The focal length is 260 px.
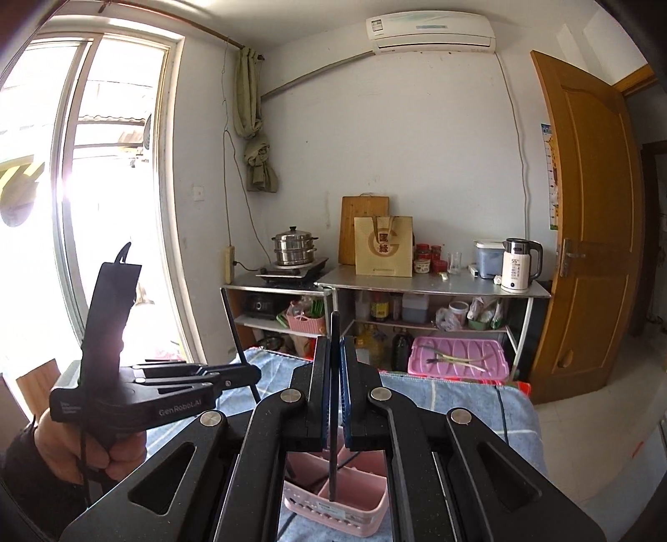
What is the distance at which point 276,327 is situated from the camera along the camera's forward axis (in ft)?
4.902

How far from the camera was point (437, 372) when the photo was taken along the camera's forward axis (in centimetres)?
111.0

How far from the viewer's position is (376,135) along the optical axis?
4.616ft

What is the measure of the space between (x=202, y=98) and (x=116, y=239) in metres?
2.649

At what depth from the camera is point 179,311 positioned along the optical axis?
4.351 ft

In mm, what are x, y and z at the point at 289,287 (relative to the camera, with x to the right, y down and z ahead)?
(-221, 42, 1354)

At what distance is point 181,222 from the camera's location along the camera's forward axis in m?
1.221

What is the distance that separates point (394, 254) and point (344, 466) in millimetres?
1172

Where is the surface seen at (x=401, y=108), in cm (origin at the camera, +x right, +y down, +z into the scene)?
(43.4, -106.4, 129.0)

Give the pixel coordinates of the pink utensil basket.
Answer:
(354, 507)

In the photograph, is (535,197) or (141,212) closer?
(535,197)

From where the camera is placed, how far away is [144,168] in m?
2.259

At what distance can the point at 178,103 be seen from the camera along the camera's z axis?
3.260 feet

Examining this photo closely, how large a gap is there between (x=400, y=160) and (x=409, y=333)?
1088mm

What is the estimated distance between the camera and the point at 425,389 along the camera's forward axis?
1.676ft

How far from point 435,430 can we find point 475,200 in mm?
1562

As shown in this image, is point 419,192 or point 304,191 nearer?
point 419,192

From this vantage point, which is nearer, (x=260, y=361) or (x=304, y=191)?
(x=260, y=361)
